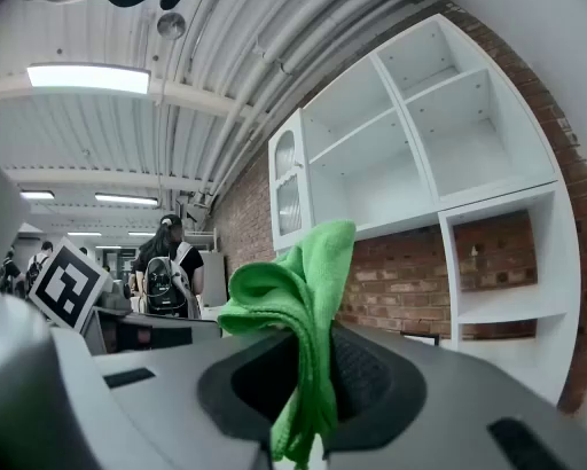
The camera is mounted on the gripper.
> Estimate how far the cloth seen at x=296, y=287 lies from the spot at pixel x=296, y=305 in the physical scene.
1.1 centimeters
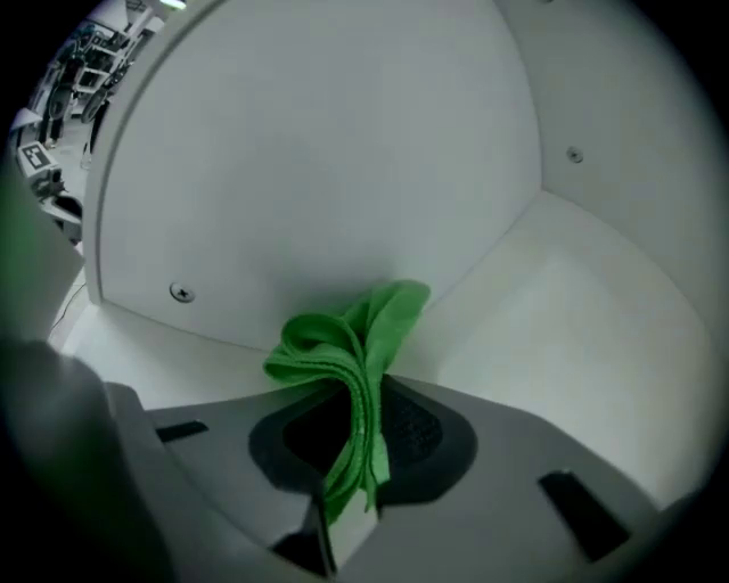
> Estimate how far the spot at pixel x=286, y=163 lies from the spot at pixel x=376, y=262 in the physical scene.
7.5 centimeters
